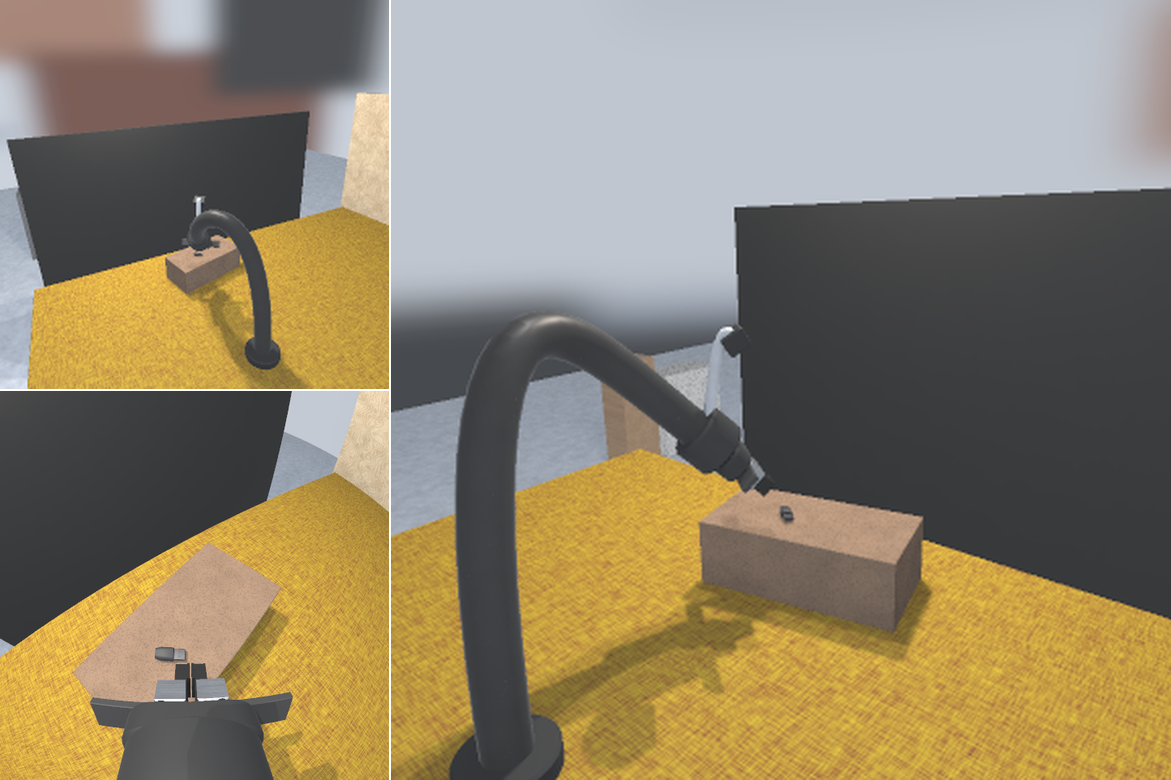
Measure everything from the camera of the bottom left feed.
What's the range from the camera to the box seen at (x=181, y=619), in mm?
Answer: The camera is 242 mm from the box seen at (x=181, y=619).
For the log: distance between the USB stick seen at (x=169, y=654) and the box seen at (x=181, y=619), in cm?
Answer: ~4.7 cm
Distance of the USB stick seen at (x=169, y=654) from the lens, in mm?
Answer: Estimated at 209 mm.
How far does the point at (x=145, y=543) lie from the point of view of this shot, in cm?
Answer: It's 81.6 cm away.
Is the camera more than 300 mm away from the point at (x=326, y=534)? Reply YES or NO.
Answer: YES.
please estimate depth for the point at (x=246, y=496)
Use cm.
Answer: 101.1 cm or so.
